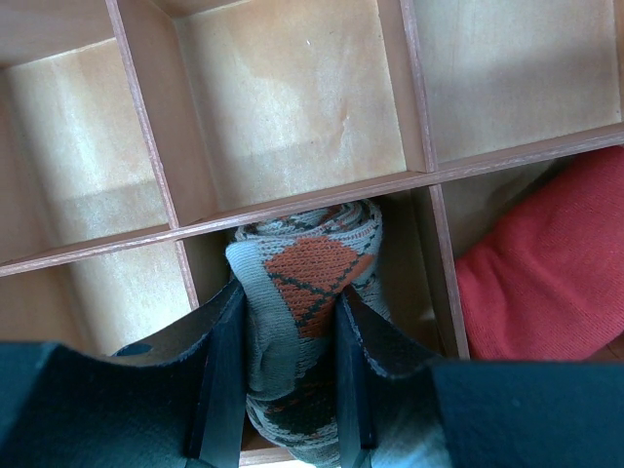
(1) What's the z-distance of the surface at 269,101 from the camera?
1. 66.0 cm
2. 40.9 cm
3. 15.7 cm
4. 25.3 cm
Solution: 3
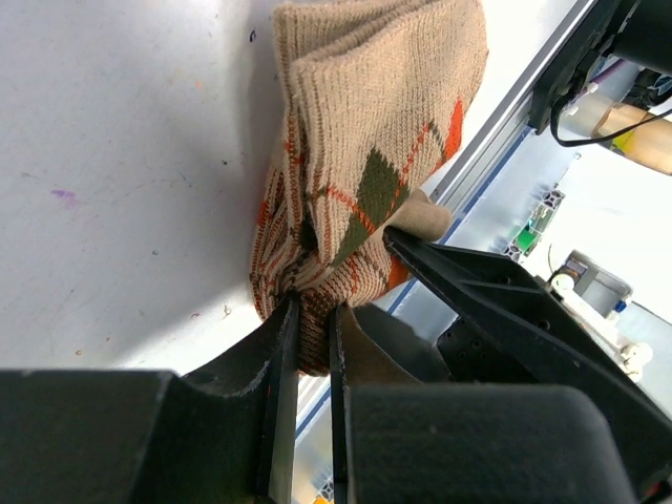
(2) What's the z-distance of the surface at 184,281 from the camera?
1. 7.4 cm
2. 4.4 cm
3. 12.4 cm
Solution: 3
